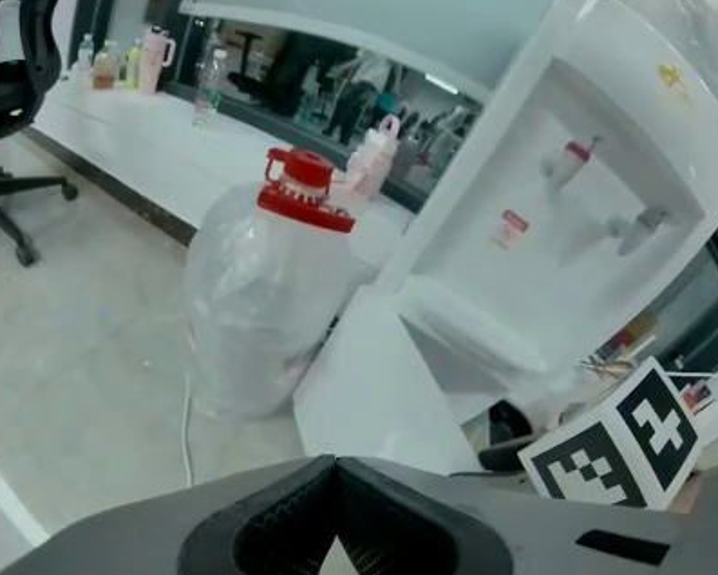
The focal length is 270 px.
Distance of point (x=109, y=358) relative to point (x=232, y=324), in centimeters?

Taking depth into account, point (x=232, y=324) and point (x=109, y=358) are 44.1cm apart.

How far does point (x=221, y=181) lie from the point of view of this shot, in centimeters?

Point (x=221, y=181) has a depth from the camera of 69.2cm.

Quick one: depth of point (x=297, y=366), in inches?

Measured from the camera, point (x=297, y=366) is 17.8in away.

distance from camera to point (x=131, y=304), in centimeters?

The depth of point (x=131, y=304) is 58.1cm.

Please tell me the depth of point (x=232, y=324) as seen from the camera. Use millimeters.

In camera coordinates, point (x=232, y=324) has a depth of 313mm.

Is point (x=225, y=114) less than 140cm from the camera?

yes

